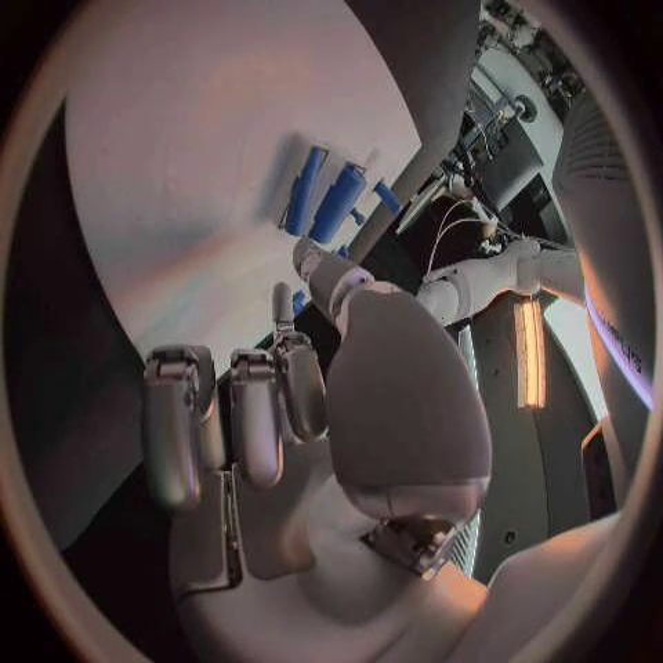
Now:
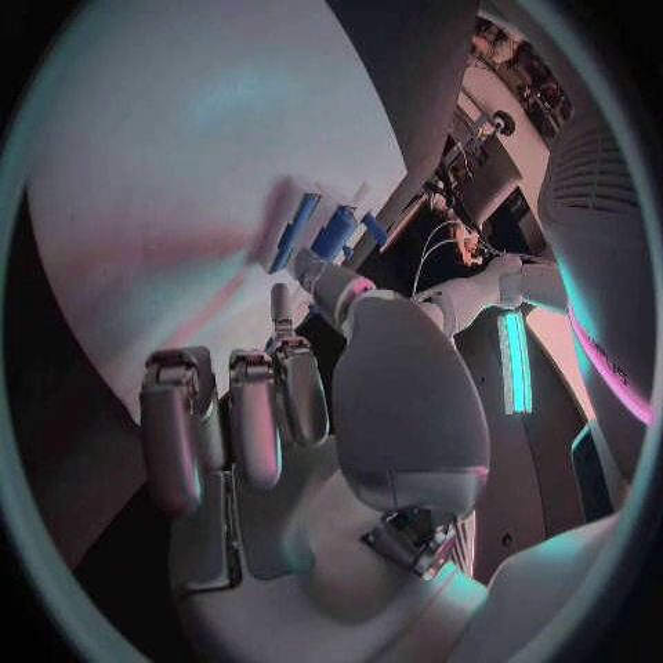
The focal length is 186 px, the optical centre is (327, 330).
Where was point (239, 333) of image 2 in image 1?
[249, 293]
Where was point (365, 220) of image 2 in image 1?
[378, 188]
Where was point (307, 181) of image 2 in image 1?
[315, 139]
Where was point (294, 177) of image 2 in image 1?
[302, 131]
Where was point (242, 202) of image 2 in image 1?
[251, 153]
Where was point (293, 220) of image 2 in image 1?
[301, 173]
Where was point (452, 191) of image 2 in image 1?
[471, 172]
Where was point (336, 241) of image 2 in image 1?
[345, 200]
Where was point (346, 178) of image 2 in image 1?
[355, 141]
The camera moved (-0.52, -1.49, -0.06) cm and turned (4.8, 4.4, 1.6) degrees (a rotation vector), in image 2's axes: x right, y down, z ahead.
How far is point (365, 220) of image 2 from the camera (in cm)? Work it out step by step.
Match in image 1: (378, 188)
Lens distortion: too large to triangulate
Estimated depth: about 23.8 cm
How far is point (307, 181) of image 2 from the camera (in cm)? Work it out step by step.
Match in image 1: (315, 139)
Lens distortion: too large to triangulate
Estimated depth: about 10.6 cm
